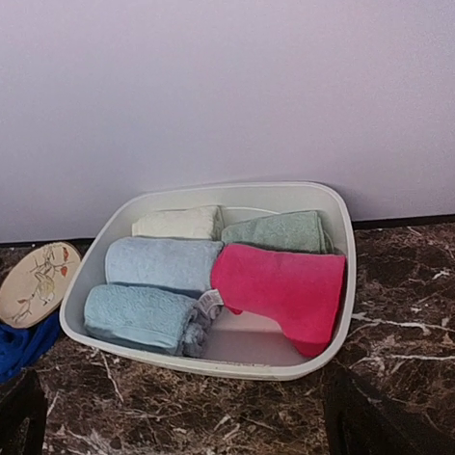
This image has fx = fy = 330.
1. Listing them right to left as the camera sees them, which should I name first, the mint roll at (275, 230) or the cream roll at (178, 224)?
the mint roll
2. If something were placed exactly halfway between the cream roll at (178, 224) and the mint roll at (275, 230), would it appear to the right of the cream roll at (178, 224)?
yes
